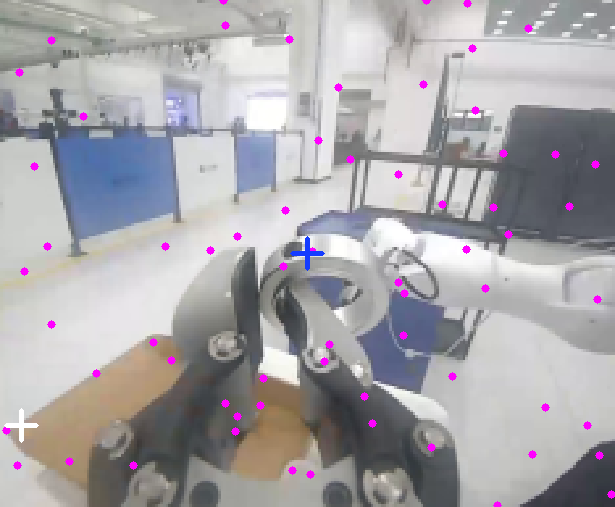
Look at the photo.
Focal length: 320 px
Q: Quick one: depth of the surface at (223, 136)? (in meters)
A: 4.61 meters.
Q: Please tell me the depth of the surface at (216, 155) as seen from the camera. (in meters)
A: 4.55 meters.
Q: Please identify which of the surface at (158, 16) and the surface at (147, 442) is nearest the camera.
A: The surface at (147, 442).
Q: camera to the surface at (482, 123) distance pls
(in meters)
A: 5.74 meters.
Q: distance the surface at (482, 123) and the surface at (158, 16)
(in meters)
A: 6.17 meters.
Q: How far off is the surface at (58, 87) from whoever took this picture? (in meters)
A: 4.82 meters.
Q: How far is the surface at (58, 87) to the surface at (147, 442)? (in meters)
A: 6.86 meters.
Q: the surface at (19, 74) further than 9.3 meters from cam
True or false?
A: False.
